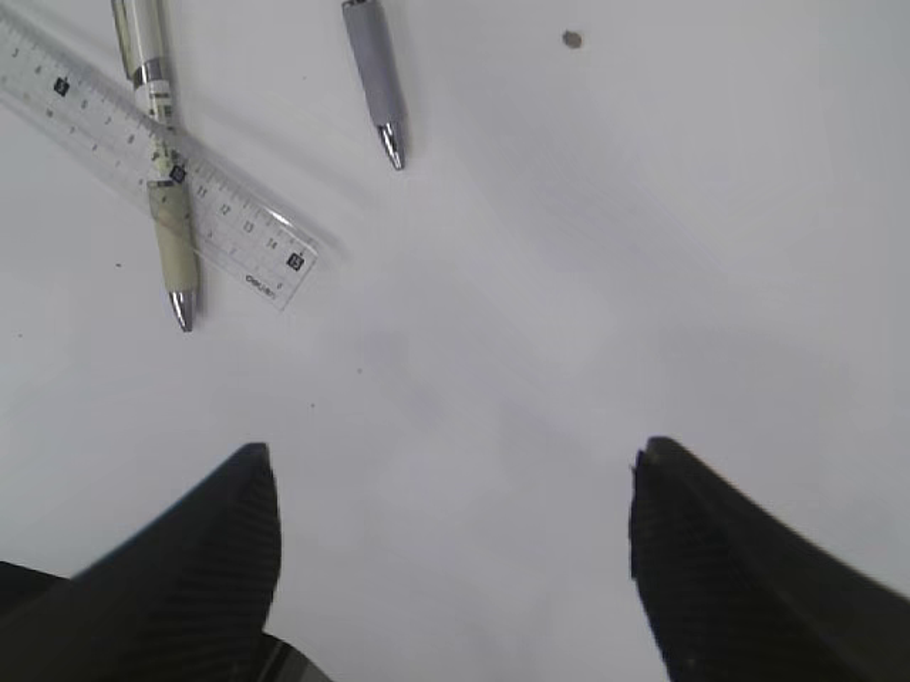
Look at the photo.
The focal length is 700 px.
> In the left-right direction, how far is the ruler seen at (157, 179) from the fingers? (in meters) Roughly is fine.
left: 0.10 meters
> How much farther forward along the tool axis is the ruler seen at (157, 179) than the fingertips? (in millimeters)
about 143 millimeters
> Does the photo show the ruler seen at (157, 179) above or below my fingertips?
above
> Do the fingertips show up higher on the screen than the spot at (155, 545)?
yes
